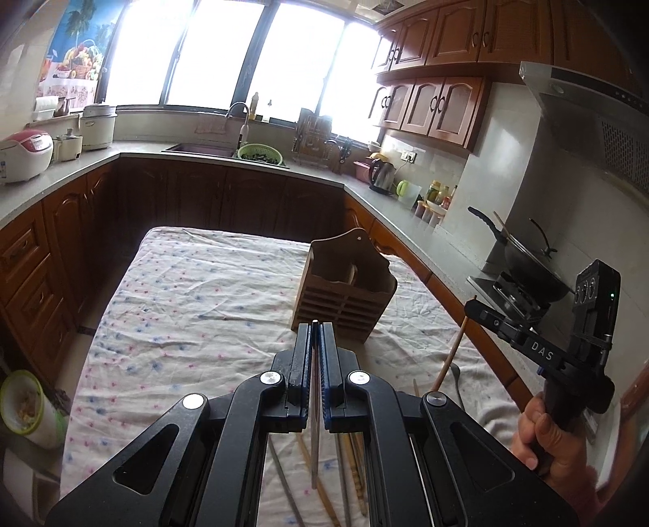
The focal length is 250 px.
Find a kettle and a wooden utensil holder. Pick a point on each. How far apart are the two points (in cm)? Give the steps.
Kettle: at (382, 174), depth ≈ 158.3 cm
Wooden utensil holder: at (345, 284), depth ≈ 37.9 cm
Difference across the image ≈ 77.8 cm
Depth difference = 158.3 - 37.9 = 120.4 cm
Total distance = √(difference across the image² + depth difference²) = √(77.8² + 120.4²) = 143.3 cm
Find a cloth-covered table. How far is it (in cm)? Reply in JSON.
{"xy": [183, 316], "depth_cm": 36.9}
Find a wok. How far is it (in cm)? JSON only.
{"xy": [527, 251], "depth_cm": 55.4}
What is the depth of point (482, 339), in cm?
54.5
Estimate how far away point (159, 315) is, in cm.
35.5
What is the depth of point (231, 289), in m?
0.468
